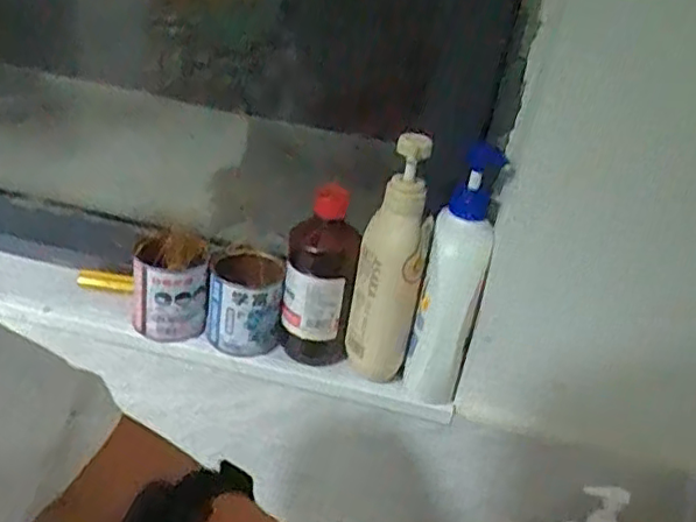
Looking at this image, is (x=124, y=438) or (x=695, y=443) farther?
(x=695, y=443)

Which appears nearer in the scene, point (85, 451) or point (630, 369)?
point (85, 451)

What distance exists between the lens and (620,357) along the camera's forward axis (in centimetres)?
63.9

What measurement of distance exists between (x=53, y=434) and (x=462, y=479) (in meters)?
0.46

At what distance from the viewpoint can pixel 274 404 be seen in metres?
0.70

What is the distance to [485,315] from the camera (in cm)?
62.5

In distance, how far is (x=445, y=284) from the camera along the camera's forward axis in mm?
644

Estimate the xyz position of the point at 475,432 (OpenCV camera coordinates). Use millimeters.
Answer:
(123, 166, 669)

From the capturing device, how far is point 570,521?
0.66 m

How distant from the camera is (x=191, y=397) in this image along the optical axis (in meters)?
0.73

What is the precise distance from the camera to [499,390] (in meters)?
0.66

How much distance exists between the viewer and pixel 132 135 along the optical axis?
1.45 metres

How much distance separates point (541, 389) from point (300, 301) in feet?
0.79

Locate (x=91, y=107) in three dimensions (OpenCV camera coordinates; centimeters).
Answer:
(-55.7, -33.3, 150.7)

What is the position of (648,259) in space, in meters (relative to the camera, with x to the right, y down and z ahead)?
(0.251, -0.001, 0.579)

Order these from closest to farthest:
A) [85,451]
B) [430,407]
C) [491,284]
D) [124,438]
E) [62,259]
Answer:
1. [85,451]
2. [124,438]
3. [491,284]
4. [430,407]
5. [62,259]

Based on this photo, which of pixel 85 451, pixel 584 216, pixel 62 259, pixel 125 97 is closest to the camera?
pixel 85 451

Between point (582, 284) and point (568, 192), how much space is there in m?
0.10

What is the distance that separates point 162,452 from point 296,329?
295 mm

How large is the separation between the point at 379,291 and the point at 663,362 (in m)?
0.27

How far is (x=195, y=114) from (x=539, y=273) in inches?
36.94

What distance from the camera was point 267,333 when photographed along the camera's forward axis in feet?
2.25

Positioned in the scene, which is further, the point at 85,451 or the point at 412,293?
the point at 412,293
